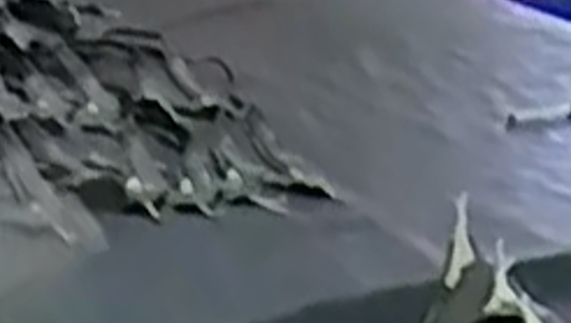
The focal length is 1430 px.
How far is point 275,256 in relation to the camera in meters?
1.034

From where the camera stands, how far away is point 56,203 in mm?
1088

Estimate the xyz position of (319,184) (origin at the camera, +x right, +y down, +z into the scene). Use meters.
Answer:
(0.027, 0.019, 1.157)

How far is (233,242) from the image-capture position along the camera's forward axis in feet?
3.512

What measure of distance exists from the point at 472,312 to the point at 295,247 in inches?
7.59

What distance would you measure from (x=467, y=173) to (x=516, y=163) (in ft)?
0.229

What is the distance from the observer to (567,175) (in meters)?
1.289

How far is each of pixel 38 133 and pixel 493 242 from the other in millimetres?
460

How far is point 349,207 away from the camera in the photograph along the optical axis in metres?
1.131

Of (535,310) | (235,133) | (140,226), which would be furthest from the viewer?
(235,133)

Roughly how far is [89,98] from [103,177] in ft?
0.726

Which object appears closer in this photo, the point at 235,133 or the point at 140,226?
the point at 140,226

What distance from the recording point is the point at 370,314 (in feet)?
2.930

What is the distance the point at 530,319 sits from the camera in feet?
2.906

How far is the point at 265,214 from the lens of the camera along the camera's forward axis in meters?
1.117

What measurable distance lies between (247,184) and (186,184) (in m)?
0.049

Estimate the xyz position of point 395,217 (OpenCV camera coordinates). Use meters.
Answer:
(0.087, 0.044, 1.128)

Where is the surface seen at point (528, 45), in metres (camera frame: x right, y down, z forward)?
(0.315, -0.151, 1.866)

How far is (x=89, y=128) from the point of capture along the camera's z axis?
1.293m

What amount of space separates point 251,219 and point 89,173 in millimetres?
146

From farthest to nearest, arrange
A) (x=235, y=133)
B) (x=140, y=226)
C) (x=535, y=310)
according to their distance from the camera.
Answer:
(x=235, y=133), (x=140, y=226), (x=535, y=310)

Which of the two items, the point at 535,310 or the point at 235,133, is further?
the point at 235,133

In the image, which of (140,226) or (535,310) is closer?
(535,310)
